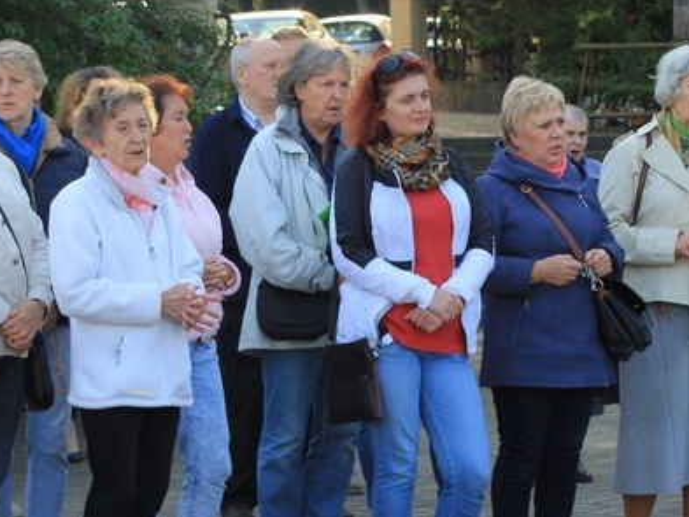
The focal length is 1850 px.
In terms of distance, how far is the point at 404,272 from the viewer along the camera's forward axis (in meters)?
6.61

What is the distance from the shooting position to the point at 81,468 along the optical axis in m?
10.4

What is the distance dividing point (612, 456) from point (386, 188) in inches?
173

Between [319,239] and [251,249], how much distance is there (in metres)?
0.29

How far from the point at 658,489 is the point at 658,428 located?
0.25 metres

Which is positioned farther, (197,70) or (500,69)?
(500,69)

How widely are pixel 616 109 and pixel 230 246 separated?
17479mm

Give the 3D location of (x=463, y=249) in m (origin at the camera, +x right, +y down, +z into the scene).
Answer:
(0.44, -0.03, 6.80)

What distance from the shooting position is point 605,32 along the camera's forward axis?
1273 inches

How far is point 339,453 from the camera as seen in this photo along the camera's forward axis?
758cm

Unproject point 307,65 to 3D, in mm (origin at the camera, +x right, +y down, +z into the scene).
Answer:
(-148, -773, 7440)

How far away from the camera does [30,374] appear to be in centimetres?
642

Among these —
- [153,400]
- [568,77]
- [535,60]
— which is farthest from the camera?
[535,60]

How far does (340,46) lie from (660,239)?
1523 mm

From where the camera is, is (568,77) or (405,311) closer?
(405,311)

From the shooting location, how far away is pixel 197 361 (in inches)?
264

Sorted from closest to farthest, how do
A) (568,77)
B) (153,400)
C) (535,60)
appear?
(153,400) < (568,77) < (535,60)

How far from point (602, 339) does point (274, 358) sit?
4.52 feet

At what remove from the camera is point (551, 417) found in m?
7.12

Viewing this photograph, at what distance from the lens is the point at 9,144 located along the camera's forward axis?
7195mm

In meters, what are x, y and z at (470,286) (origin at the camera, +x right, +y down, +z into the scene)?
(0.45, 0.10, 6.65)

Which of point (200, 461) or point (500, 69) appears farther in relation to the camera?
point (500, 69)

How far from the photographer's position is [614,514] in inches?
354
